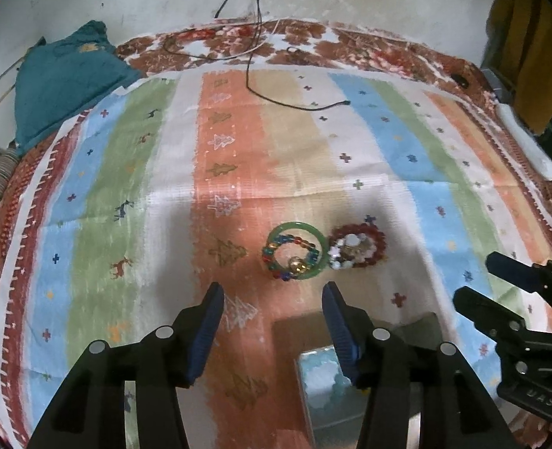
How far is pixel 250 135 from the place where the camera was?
37.1 centimetres

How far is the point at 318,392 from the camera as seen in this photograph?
0.192 meters

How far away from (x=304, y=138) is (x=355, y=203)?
14.3cm

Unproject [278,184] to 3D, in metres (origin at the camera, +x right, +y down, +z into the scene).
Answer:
(0.004, -0.054, 0.323)

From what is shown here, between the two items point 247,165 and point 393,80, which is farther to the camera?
point 393,80

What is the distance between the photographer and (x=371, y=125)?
416mm

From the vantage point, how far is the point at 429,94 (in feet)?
1.873

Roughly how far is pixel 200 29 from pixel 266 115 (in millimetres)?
596

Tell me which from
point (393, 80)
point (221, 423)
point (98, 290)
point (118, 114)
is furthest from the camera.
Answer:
point (393, 80)

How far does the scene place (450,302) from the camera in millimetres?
242

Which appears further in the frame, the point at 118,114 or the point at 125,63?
the point at 125,63

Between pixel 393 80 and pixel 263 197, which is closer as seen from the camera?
pixel 263 197

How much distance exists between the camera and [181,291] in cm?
23.3

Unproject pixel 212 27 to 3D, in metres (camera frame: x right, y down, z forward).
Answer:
(-0.222, -0.705, 0.617)

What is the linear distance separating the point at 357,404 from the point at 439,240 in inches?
9.89

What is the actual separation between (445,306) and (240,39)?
0.843 m

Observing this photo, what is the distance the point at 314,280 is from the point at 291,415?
0.150 m

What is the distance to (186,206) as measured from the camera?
289 millimetres

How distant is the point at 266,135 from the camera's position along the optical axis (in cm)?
37.3

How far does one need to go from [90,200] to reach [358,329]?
1.270 ft

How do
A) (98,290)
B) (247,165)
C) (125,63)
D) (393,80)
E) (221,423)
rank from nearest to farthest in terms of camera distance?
(221,423) → (98,290) → (247,165) → (125,63) → (393,80)

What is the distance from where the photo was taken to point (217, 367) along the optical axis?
194 mm

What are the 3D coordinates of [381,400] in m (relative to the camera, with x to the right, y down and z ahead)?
(0.028, 0.047, 0.046)
